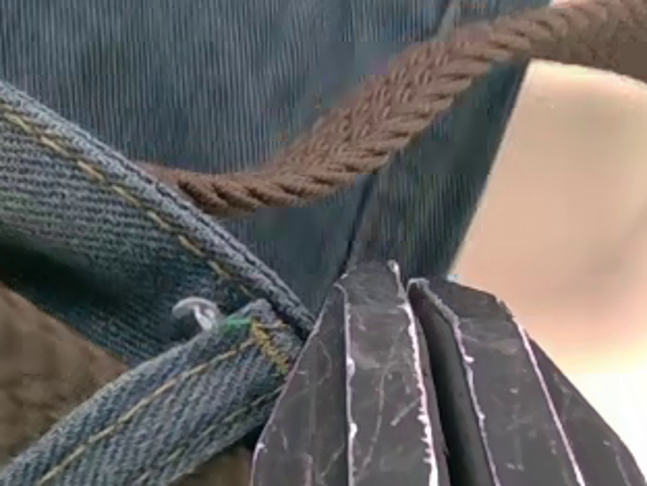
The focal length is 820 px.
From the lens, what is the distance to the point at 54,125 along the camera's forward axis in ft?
0.320

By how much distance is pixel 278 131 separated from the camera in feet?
0.469

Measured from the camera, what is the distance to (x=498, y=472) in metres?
0.062

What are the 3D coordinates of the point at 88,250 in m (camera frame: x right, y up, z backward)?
(-0.029, -0.001, -0.101)

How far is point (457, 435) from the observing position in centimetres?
6.7

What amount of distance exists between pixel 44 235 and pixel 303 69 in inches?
2.44

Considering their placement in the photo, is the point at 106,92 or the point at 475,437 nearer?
the point at 475,437

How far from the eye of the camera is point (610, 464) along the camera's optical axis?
2.56 inches

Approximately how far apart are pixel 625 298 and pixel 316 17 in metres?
0.081

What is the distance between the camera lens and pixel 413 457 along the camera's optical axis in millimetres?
62

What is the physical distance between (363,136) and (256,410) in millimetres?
54

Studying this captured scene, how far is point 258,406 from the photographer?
0.093 metres

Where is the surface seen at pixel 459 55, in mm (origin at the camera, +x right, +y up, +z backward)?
(22, 30, -131)

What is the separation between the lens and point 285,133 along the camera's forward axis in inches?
5.63

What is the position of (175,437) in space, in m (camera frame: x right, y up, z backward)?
(-0.016, -0.021, -0.090)

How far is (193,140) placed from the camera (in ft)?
0.457

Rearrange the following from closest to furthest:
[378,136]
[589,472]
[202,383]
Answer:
[589,472] < [202,383] < [378,136]

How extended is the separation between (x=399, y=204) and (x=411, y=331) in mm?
72

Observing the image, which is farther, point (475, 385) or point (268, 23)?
point (268, 23)

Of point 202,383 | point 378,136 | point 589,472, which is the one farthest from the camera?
point 378,136

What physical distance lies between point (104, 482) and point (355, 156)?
0.062 metres
